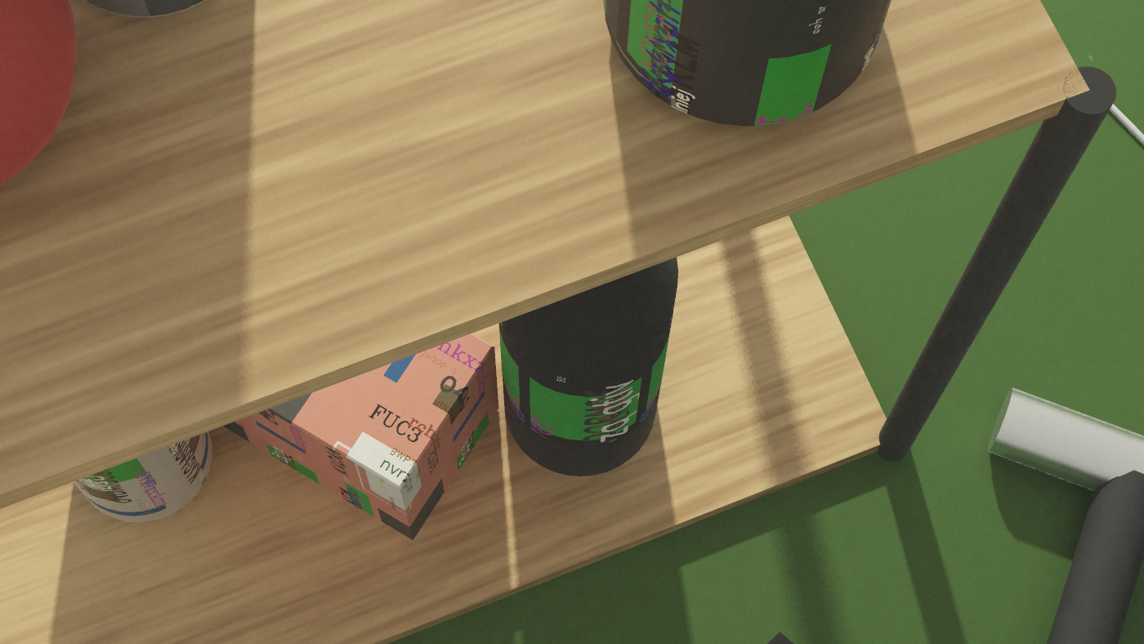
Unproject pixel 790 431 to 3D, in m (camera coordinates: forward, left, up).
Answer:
(0.780, -0.086, -0.043)

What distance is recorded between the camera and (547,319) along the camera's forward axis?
634 millimetres

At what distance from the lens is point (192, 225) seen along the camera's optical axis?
1.595ft

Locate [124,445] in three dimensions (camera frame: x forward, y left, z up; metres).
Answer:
(0.466, 0.105, -0.029)

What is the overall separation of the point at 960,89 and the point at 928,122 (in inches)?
0.50

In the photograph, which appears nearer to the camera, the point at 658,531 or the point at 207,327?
the point at 207,327

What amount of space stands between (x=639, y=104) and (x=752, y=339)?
306 millimetres

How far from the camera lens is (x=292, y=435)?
0.72m

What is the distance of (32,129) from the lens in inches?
17.89

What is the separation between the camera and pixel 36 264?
482 mm

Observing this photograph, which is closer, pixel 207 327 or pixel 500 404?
pixel 207 327

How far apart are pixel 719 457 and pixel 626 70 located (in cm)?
30.0

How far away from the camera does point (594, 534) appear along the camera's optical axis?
0.77 metres

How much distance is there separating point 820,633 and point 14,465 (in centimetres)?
38.3

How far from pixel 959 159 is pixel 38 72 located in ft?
1.56

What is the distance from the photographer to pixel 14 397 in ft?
1.54

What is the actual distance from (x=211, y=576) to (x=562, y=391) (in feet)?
0.56

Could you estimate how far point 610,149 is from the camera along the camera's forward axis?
0.49m

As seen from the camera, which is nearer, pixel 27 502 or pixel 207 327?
pixel 207 327

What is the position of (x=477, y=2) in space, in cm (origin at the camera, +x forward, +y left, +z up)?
(50.9, 2.4, 8.2)

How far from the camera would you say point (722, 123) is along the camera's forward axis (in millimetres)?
491
